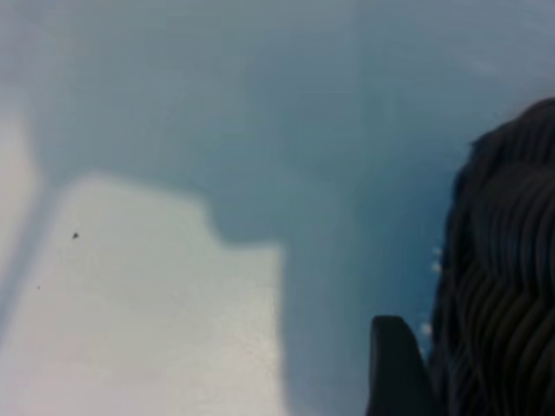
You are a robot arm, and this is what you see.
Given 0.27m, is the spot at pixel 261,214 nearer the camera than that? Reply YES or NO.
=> YES
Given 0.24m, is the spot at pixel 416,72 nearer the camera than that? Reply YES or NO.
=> YES
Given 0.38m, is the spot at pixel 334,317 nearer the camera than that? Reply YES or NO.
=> YES
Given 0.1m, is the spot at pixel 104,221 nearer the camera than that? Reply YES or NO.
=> NO
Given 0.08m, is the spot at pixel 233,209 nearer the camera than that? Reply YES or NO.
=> NO
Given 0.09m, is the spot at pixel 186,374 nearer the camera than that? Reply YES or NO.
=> NO
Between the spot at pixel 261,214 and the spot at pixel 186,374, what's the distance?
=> 0.062m
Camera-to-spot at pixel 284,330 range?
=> 0.157m
